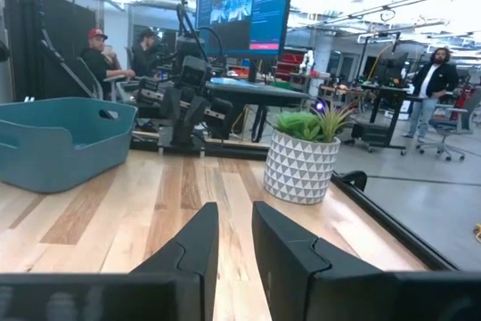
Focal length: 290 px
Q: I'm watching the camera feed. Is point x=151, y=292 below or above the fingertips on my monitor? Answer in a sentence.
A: Point x=151, y=292 appears below the fingertips in the image.
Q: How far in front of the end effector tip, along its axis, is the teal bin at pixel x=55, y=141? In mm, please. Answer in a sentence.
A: Along where the gripper points, the separation between its tips and the teal bin at pixel x=55, y=141 is 329 mm.
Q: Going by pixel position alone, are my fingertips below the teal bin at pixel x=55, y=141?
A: Yes.
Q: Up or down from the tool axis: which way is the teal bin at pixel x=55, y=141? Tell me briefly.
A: It's down in the gripper's frame.
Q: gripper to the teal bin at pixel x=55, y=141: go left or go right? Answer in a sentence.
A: In this image, the teal bin at pixel x=55, y=141 sits on the gripper's left.
